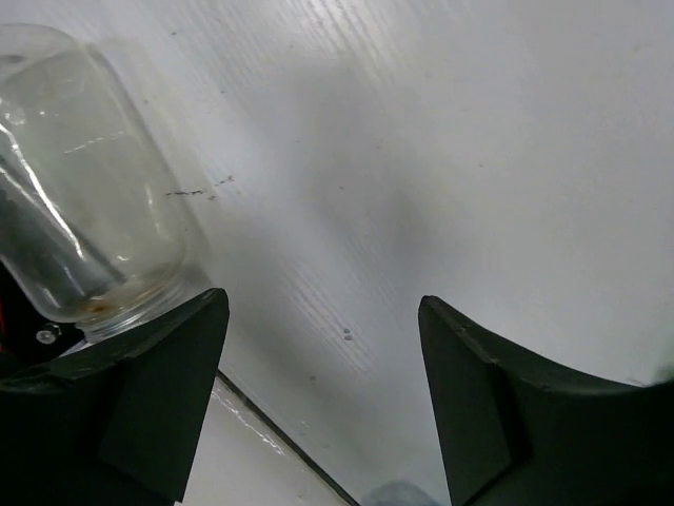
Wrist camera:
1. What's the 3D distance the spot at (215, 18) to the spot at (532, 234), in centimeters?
20.0 cm
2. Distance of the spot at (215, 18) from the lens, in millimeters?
189 mm
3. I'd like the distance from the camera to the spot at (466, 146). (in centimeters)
21.5 cm
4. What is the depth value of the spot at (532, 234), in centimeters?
23.6 cm
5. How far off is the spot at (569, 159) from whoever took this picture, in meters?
0.220 m
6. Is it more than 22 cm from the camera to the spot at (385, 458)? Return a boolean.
True
